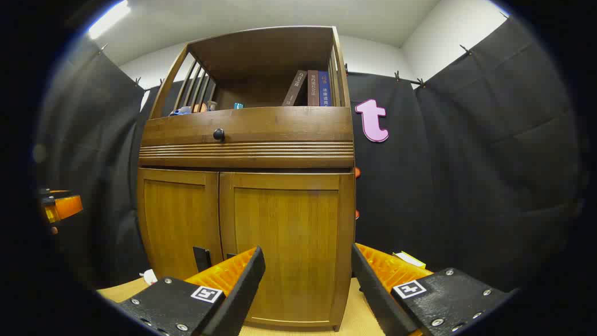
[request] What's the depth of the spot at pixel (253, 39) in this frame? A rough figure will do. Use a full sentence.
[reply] The z-distance from the camera to the spot at pixel (253, 39) is 53 cm.
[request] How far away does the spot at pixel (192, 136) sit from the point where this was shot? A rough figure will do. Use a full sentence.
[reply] From the lens, the spot at pixel (192, 136) is about 39 cm away.
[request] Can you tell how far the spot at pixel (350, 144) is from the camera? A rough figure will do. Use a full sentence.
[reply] The estimated depth of the spot at pixel (350, 144) from the camera is 38 cm.
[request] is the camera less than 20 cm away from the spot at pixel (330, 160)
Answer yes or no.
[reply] No
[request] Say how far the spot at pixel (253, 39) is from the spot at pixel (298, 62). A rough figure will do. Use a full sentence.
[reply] The spot at pixel (253, 39) and the spot at pixel (298, 62) are 24 cm apart.
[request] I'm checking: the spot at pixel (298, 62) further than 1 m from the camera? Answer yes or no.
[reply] No
